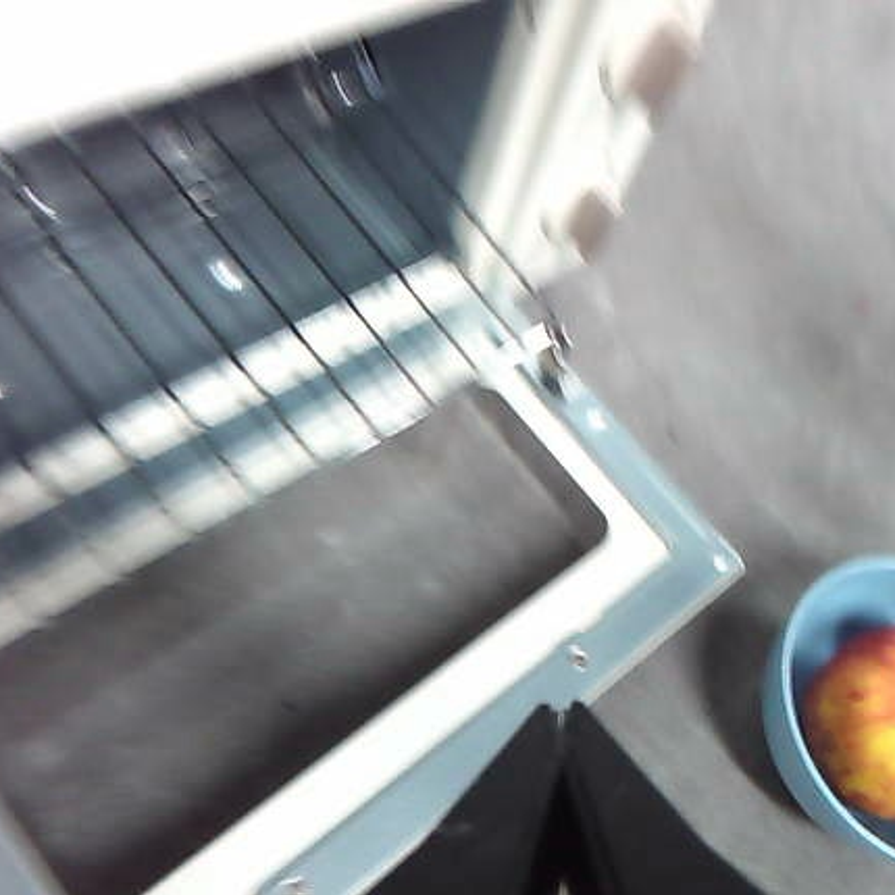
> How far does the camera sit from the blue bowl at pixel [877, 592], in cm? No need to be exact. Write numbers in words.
forty-one centimetres
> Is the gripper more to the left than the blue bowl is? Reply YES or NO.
YES
